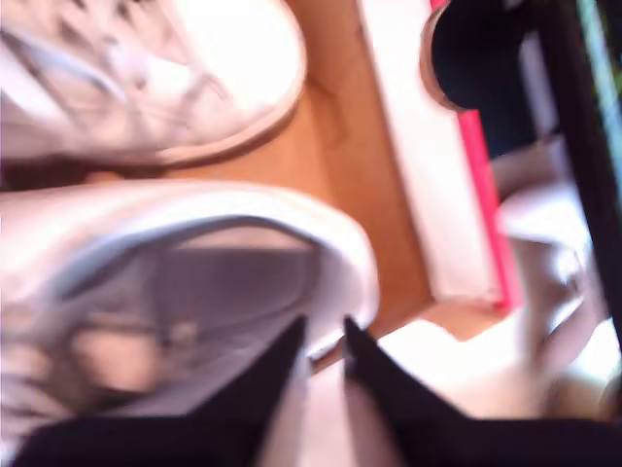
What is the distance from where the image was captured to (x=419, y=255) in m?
0.21

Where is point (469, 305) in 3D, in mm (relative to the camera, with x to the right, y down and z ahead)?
(67, 32, 194)

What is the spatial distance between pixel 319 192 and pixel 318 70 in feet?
0.23

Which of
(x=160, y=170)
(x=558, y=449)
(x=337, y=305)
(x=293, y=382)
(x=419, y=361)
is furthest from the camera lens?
(x=419, y=361)

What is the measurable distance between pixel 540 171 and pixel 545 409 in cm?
20.0

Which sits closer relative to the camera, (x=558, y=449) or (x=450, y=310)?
(x=558, y=449)

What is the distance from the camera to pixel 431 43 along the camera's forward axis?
0.597 ft

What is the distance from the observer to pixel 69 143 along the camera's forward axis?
0.671 ft

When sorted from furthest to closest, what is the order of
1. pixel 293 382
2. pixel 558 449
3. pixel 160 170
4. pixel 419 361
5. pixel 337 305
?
pixel 419 361 > pixel 160 170 > pixel 337 305 > pixel 293 382 > pixel 558 449

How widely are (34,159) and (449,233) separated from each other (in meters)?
0.19

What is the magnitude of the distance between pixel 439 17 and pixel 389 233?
10.2 centimetres

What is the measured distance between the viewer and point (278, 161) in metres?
0.26

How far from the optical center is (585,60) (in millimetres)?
196

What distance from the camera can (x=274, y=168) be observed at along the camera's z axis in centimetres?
25.5

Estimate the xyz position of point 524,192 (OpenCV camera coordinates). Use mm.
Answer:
(162, -32, 346)

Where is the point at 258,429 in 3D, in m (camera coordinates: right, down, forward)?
(-0.010, 0.032, 0.072)

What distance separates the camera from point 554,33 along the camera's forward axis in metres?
0.20

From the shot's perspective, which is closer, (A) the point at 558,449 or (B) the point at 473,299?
(A) the point at 558,449

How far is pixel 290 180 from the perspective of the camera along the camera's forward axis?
26.0cm

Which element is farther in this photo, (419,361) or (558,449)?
(419,361)

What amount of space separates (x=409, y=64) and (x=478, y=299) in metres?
0.10

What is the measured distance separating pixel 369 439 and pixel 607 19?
196 millimetres

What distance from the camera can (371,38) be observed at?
7.83 inches
